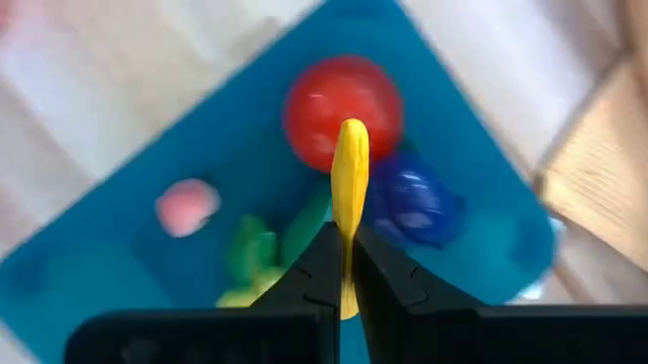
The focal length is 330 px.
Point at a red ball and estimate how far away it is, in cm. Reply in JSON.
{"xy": [342, 90], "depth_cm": 13.5}
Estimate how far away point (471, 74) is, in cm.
17.7
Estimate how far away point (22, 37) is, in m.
0.176
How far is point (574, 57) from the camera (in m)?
0.175
